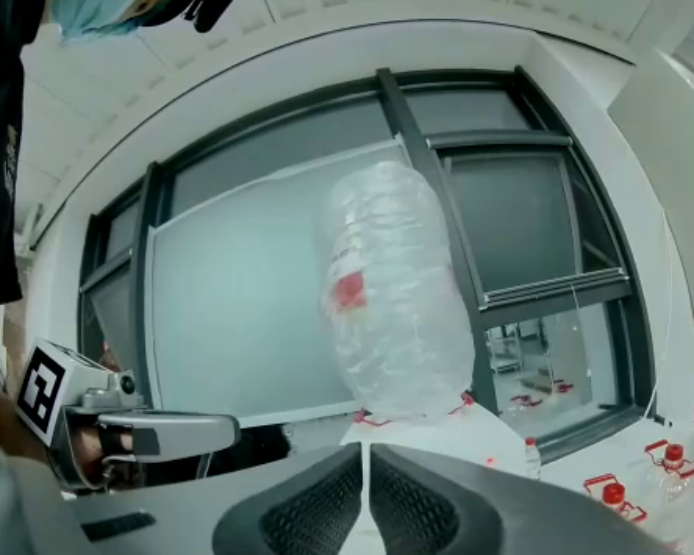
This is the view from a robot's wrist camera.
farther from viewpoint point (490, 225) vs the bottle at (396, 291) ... point (490, 225)
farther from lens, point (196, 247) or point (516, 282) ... point (196, 247)
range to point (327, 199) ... 18.7 inches
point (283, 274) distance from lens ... 43.8 inches
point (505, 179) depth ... 43.2 inches
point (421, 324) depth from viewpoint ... 12.3 inches
